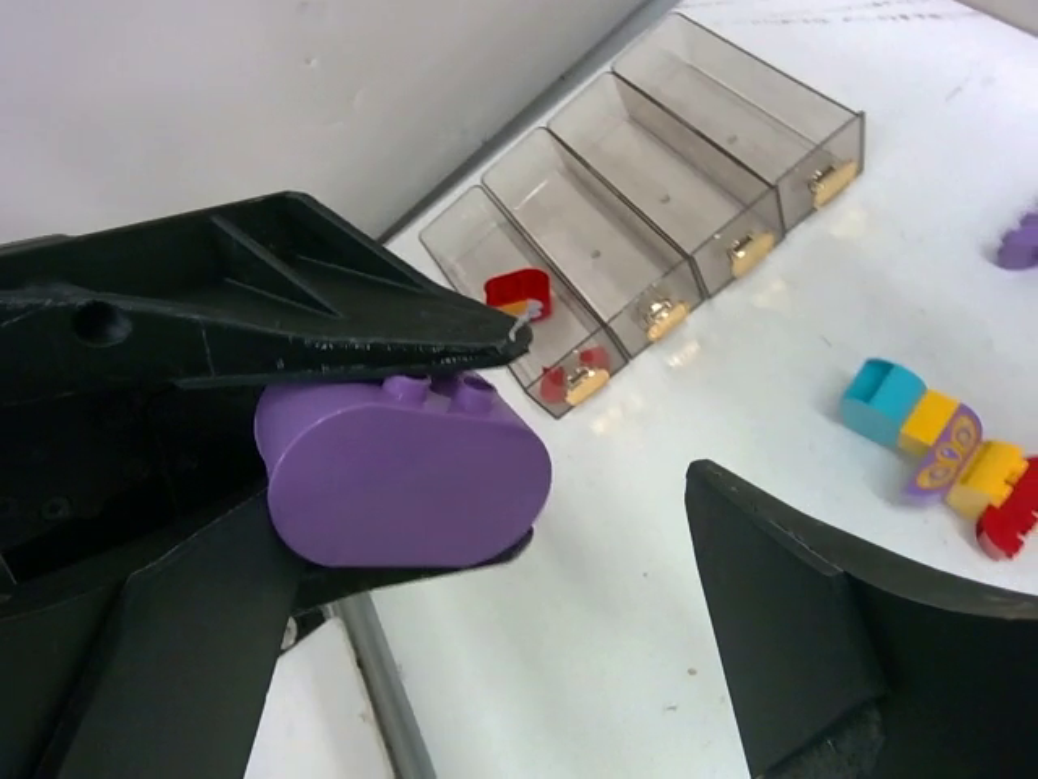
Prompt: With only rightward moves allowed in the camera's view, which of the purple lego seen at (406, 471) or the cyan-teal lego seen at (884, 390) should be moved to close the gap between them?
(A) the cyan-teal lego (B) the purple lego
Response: (B)

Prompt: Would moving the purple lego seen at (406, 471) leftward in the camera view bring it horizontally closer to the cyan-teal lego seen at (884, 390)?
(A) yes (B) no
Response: (B)

